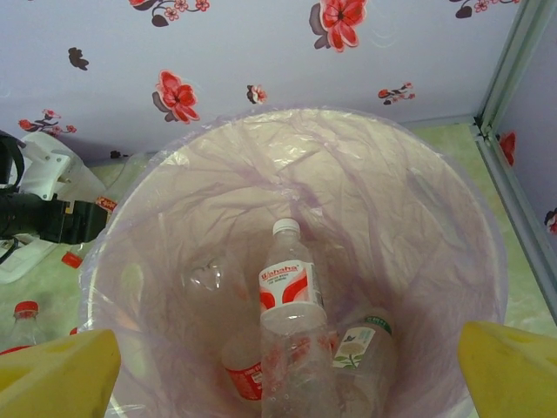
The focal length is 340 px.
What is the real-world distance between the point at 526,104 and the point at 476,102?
10.0 centimetres

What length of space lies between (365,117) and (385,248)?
15.5cm

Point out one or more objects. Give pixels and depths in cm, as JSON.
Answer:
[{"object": "white-capped bottle", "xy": [291, 283], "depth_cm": 32.9}, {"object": "bin", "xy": [419, 218], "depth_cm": 28.6}]

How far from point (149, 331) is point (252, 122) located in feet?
0.625

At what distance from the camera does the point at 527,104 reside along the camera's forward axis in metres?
0.554

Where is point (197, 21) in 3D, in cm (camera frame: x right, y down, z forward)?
(-13.4, -30.0, 53.6)

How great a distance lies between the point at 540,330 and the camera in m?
0.426

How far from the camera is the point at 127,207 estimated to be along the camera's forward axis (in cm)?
26.6

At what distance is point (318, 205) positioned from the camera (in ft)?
1.254

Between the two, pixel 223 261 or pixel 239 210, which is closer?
pixel 223 261

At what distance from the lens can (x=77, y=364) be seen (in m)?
0.072

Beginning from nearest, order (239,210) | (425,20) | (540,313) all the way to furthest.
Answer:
(239,210) < (540,313) < (425,20)

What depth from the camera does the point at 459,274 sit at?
24.3 cm

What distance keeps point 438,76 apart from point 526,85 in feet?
0.449

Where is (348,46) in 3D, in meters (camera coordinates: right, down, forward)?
(0.113, -0.273, 0.565)

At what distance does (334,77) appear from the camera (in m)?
0.613

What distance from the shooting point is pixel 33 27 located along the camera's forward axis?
547 millimetres

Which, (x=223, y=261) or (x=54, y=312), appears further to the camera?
(x=54, y=312)
